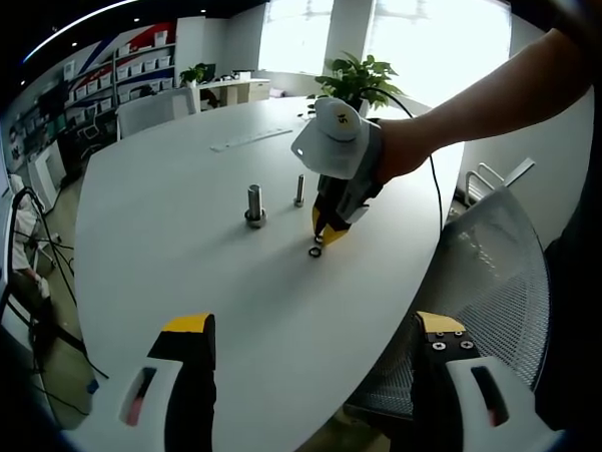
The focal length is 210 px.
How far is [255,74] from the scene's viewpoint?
3.549 metres

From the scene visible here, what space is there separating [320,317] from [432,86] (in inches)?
113.37

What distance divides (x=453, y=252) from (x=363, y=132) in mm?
315

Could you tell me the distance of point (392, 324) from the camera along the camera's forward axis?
234 mm

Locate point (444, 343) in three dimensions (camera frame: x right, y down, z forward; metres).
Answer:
(0.063, 0.053, 0.068)

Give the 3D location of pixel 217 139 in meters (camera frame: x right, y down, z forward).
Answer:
(-0.277, -0.285, 0.626)

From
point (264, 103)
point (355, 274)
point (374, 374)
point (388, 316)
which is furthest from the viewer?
point (264, 103)

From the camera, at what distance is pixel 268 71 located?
3.332 metres

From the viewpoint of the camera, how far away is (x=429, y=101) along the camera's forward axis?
6.397 ft

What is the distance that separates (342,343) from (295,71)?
158.71 inches

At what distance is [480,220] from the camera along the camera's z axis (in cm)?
32.8

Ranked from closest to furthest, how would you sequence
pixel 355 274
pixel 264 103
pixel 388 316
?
pixel 388 316
pixel 355 274
pixel 264 103

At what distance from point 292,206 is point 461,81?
275.7 cm

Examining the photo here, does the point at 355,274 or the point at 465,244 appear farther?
the point at 465,244

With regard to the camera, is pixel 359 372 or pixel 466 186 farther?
pixel 466 186

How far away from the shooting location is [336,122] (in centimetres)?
16.4

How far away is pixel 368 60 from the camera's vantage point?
0.758 metres

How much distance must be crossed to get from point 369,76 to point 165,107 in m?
1.045

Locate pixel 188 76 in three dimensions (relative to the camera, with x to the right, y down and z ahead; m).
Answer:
(-1.753, -2.300, 2.337)

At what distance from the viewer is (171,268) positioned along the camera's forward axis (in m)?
0.265

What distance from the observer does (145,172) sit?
1.509ft

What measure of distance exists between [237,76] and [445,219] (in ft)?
14.416
